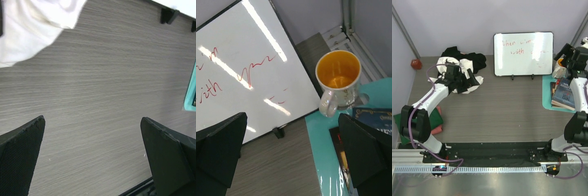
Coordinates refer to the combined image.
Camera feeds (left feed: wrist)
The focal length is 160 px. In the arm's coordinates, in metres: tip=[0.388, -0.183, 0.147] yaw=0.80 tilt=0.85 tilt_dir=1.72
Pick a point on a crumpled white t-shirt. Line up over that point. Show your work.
Crumpled white t-shirt: at (28, 28)
Spot straight below the gripper: (47, 94)
Gap right in the image ≈ -0.027 m
Gap up in the image ≈ 0.092 m
Image right, in the arm's axes = (cos(yaw), sin(yaw)) = (cos(0.80), sin(0.80)) = (0.697, 0.717)
Image up, in the arm's axes = (-sin(yaw), cos(yaw)) = (-0.717, 0.697)
Move = gap right × image right + gap up × image up = -0.027 × (0.697, 0.717) + 0.092 × (-0.717, 0.697) = (-0.085, 0.045) m
Target = tip + move = (0.388, -0.183) + (-0.085, 0.045) = (0.303, -0.138) m
Length of the move = √((-0.085)² + 0.045²) = 0.096 m
Lined up before the move (within 0.02 m)? 0.096 ≥ 0.02, so no
